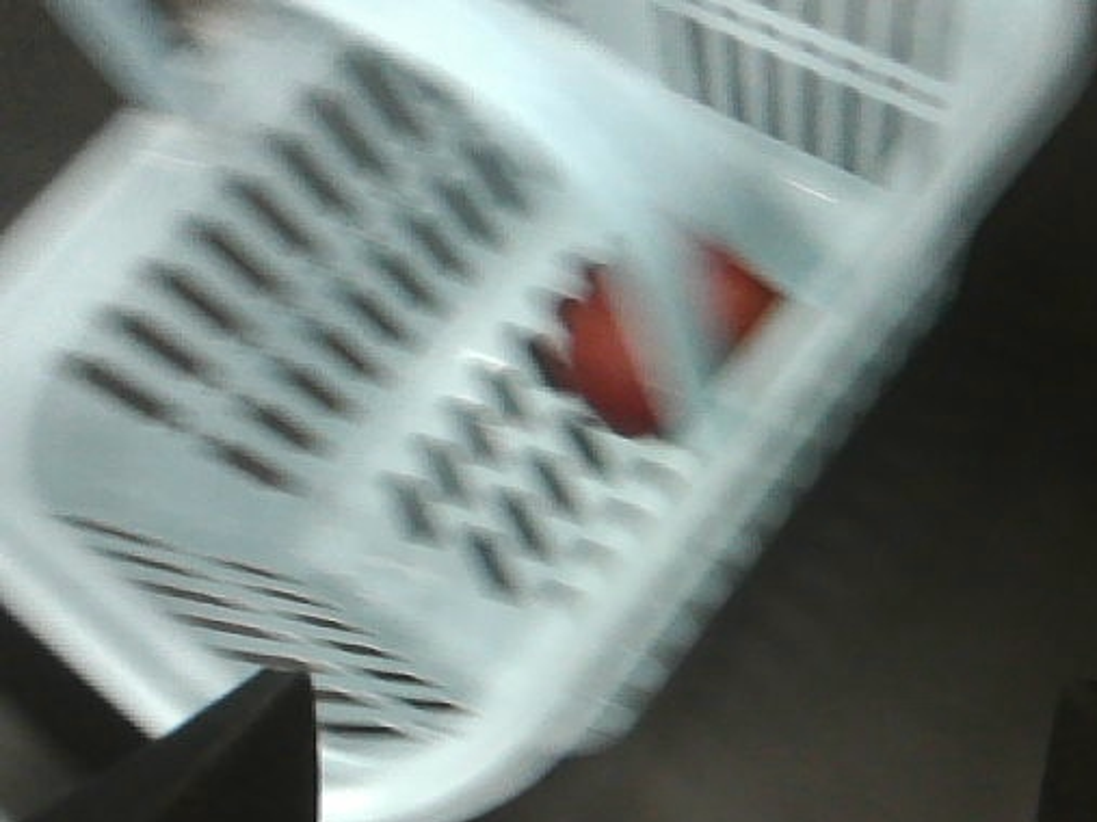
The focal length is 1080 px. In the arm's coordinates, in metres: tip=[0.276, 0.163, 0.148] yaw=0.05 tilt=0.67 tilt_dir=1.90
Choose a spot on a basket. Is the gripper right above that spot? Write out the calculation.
Basket: at (866, 325)
Spot straight below the gripper: (831, 775)
Error right in the picture ≈ 0.019 m
Error up in the picture ≈ 0.100 m
Picture right, in the arm's axes = (cos(yaw), sin(yaw)) = (cos(0.05), sin(0.05)) = (0.999, 0.050)
Picture up, in the arm's axes = (-sin(yaw), cos(yaw)) = (-0.050, 0.999)
Move = error right × picture right + error up × picture up = 0.019 × (0.999, 0.050) + 0.100 × (-0.050, 0.999) = (0.014, 0.101) m
New position = tip + move = (0.276, 0.163) + (0.014, 0.101) = (0.290, 0.264) m
Length of the move = √(0.014² + 0.101²) = 0.102 m
Lined up (within 0.02 m)? 0.102 ≥ 0.02, so no
